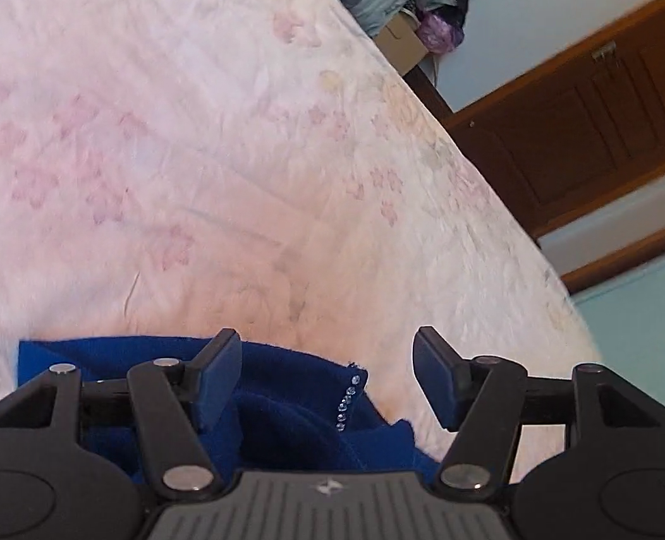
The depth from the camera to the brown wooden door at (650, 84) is 178.6 centimetres.
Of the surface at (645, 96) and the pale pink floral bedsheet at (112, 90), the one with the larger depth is the surface at (645, 96).
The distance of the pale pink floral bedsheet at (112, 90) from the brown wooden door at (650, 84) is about 241.4 centimetres.
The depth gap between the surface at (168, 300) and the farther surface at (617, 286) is 107.8 centimetres.
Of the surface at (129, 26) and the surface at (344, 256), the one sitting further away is the surface at (344, 256).
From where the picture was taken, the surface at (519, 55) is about 194.8 centimetres away.
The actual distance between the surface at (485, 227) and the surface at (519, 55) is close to 183.2 centimetres.
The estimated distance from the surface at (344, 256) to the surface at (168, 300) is 14.6 centimetres.
